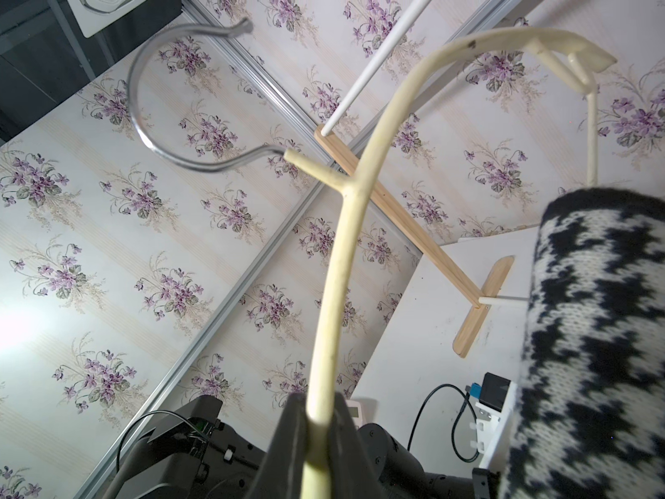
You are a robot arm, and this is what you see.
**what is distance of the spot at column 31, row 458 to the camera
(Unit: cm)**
47.9 centimetres

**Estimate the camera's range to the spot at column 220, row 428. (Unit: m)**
0.276 metres

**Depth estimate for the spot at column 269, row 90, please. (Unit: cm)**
76.7 centimetres

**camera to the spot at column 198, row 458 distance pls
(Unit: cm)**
23.8 centimetres

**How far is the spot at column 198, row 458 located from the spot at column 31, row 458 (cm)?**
54.3 centimetres

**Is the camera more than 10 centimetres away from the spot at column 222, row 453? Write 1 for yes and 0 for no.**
1

